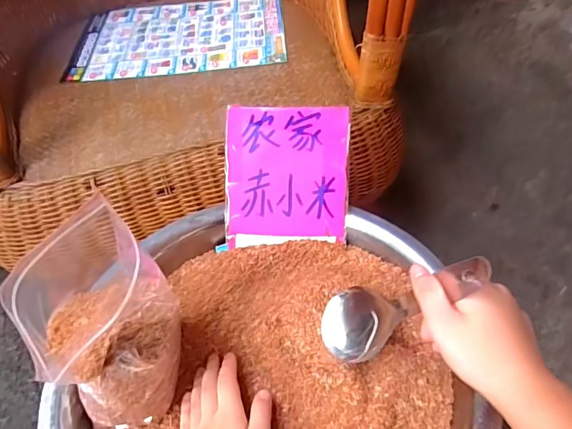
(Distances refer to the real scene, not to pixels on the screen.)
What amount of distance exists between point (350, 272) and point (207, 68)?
0.511 meters

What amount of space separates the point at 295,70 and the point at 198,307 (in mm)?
487

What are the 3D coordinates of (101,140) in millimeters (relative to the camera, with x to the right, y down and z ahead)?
(-290, -116, 726)

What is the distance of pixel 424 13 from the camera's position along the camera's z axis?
5.797ft

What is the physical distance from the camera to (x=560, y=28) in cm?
163.9

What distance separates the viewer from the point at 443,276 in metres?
0.350

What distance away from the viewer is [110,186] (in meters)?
0.679

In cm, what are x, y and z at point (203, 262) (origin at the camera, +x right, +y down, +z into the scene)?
(-10.3, 6.0, 57.4)

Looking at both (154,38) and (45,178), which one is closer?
(45,178)

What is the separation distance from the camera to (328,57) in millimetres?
843

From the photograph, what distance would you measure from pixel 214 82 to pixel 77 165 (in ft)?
0.894

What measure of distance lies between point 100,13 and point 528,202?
1066mm

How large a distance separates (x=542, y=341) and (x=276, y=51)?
70.3cm

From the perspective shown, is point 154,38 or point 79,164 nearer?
point 79,164

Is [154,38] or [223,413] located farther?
[154,38]

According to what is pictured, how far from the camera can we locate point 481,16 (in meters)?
1.736

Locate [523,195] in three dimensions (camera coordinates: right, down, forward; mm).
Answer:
(554, -43, 1075)

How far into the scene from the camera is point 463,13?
176.1 cm

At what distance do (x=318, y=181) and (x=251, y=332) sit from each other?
0.628ft

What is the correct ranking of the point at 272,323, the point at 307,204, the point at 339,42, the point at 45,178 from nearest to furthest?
1. the point at 272,323
2. the point at 307,204
3. the point at 45,178
4. the point at 339,42

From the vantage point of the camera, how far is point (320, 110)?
54.1 cm

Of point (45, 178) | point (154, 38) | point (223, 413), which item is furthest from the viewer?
point (154, 38)

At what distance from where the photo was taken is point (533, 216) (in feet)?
3.399
